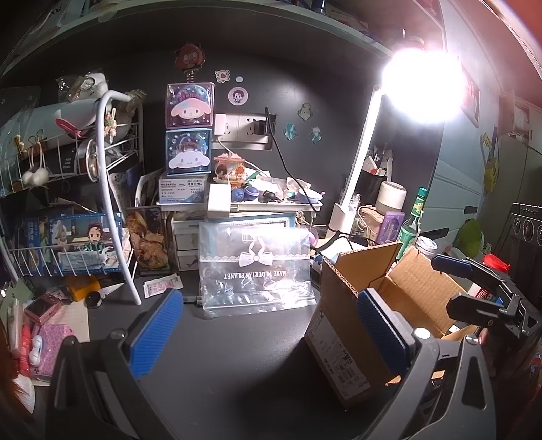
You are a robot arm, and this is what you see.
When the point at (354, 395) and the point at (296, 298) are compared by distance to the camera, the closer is the point at (354, 395).
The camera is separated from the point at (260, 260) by 39.7 centimetres.
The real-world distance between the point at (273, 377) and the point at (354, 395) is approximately 12.4 centimetres.
